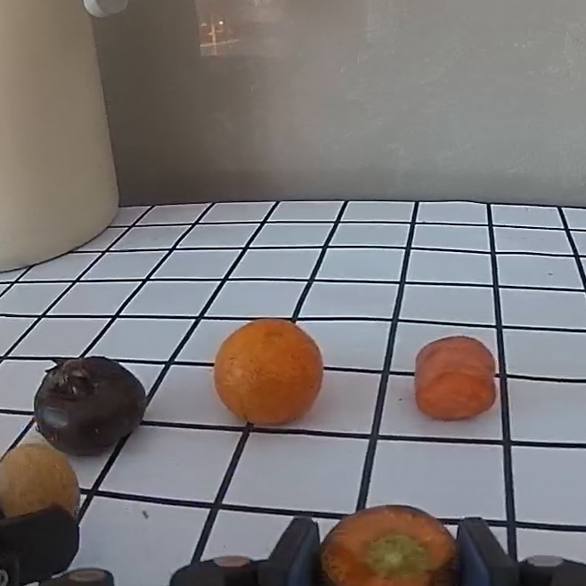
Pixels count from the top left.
1. Relative to the carrot stub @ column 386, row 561, which way is the larger orange fruit @ column 268, row 372 in the photo: right or left?
Left
2. From the larger orange fruit @ column 268, row 372, is the carrot stub down or up in the frame?
Down
3. Is the larger orange fruit @ column 268, row 372 less wide than 77 mm? Write 1 for yes and 0 for no.
1
